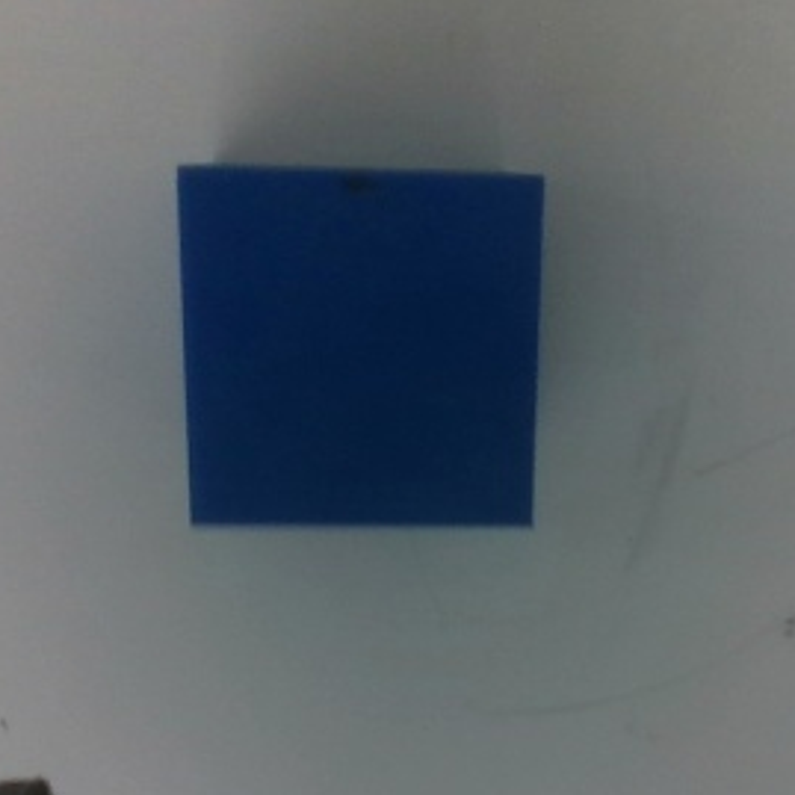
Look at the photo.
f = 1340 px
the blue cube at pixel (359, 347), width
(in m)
Around 0.05 m
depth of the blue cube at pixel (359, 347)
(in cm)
Around 20 cm
